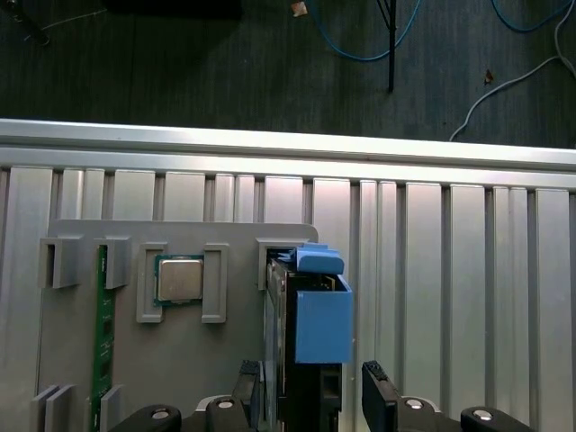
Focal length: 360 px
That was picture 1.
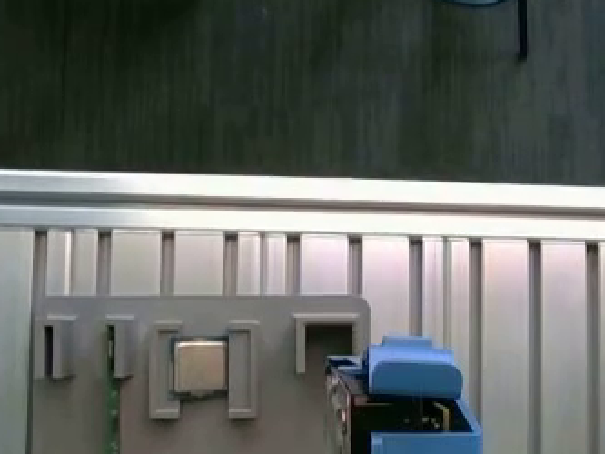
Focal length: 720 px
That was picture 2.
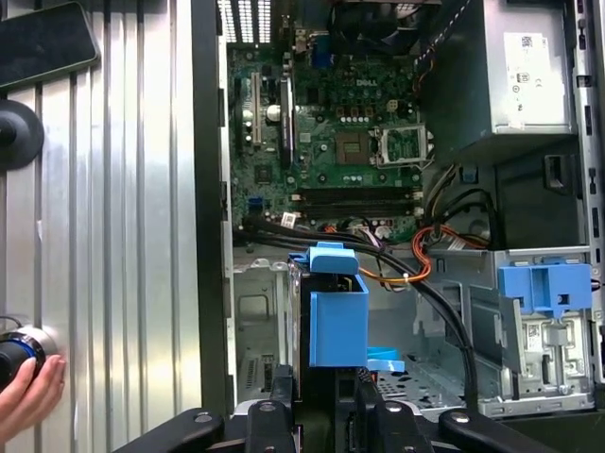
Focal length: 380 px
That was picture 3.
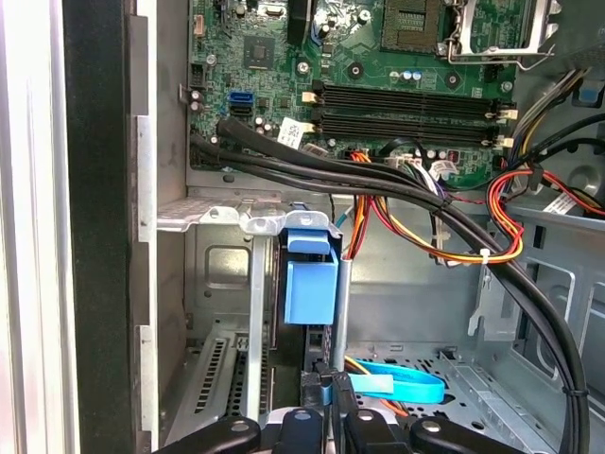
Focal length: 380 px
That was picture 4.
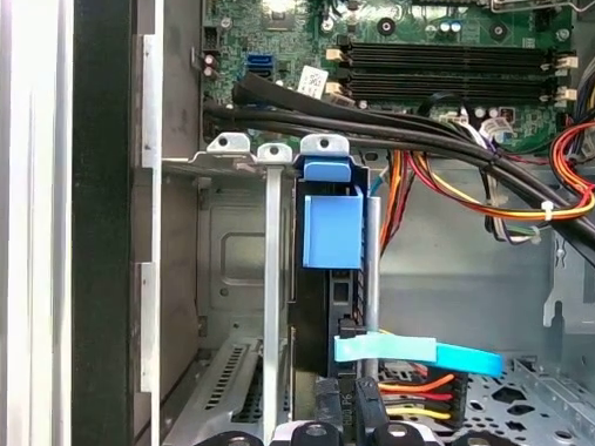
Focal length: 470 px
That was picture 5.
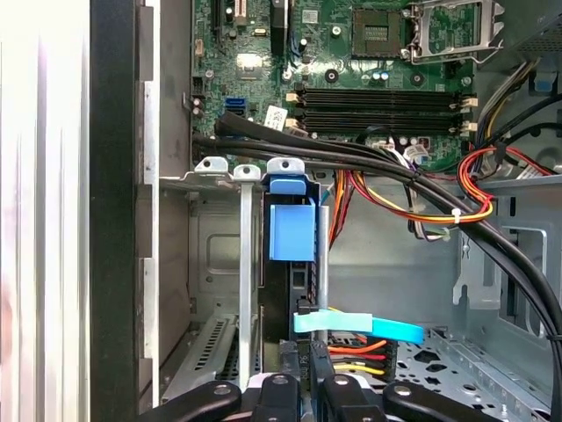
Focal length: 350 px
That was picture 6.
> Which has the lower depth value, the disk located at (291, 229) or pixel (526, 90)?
the disk located at (291, 229)
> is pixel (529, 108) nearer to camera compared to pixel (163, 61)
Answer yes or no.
no
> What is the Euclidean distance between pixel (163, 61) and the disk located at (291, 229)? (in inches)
about 6.0 inches
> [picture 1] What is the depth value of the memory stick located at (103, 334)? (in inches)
about 9.8 inches
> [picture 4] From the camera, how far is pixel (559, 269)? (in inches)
about 9.2 inches
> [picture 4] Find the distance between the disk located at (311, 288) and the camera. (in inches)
about 6.0 inches
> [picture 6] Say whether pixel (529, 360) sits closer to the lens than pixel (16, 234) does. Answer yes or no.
yes
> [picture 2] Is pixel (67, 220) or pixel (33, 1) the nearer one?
pixel (67, 220)
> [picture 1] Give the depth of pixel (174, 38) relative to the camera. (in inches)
about 43.9 inches
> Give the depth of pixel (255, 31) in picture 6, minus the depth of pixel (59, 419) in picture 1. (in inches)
2.1 inches
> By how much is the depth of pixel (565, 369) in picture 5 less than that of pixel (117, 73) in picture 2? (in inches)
40.2 inches
